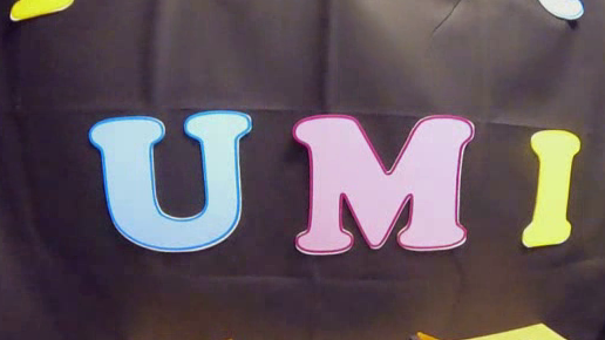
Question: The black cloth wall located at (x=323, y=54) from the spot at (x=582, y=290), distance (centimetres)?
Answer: 99.0 centimetres

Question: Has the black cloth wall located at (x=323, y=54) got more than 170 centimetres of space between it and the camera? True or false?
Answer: false

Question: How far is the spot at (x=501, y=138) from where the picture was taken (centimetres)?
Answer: 73.7 centimetres

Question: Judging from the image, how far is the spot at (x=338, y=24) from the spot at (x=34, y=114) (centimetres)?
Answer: 69.4 centimetres

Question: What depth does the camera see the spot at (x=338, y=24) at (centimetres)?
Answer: 69.1 centimetres

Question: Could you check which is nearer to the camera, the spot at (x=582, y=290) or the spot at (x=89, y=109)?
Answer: the spot at (x=89, y=109)

